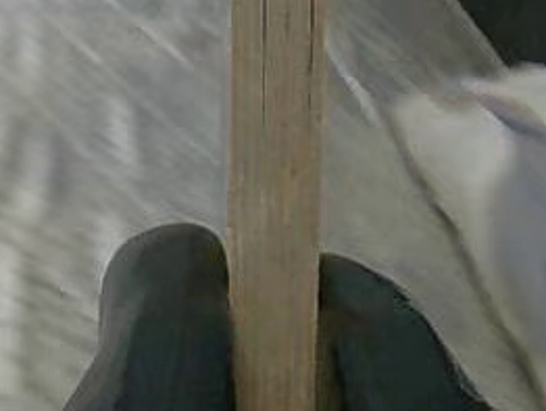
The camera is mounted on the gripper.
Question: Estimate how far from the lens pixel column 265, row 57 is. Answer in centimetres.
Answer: 7.8 cm

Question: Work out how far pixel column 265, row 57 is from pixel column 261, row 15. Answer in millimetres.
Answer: 4 mm

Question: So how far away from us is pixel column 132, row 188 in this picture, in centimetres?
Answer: 54.0 cm

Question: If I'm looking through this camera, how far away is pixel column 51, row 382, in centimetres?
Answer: 38.6 cm

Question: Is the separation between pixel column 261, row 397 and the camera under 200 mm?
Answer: yes

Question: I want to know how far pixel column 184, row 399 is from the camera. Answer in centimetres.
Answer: 6.3 cm

